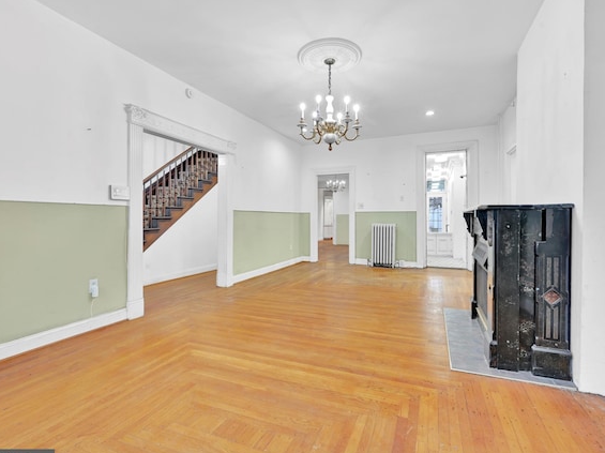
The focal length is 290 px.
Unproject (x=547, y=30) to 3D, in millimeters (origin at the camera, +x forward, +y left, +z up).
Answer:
(2232, -1964, 1568)

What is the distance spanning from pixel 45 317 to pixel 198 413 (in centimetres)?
189

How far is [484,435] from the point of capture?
1.40 meters

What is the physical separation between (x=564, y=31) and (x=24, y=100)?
13.4 feet

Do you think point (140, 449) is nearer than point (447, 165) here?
Yes

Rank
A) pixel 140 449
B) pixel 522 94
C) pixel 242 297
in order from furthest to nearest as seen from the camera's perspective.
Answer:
pixel 242 297, pixel 522 94, pixel 140 449

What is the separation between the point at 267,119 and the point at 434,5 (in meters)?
3.49

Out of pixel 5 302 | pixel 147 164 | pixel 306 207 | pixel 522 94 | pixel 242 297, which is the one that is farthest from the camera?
pixel 306 207

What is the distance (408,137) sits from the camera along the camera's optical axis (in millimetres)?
6282

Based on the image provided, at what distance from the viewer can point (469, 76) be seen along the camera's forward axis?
144 inches

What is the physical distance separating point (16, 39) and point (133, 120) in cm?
101

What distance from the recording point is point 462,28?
8.80ft

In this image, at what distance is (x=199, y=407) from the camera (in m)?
1.67

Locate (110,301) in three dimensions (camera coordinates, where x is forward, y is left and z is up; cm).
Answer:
(310, 195, -76)

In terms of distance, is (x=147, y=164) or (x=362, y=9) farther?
(x=147, y=164)

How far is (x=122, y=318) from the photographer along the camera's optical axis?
3.19 metres

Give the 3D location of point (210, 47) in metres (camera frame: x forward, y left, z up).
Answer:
(3.11, 0.97, 1.90)

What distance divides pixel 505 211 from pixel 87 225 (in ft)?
11.7

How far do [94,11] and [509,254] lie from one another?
3.87 metres

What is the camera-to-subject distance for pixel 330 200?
1580 cm

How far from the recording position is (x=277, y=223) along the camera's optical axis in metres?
6.24

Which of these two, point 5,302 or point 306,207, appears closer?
point 5,302

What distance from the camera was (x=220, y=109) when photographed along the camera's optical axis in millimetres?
4571
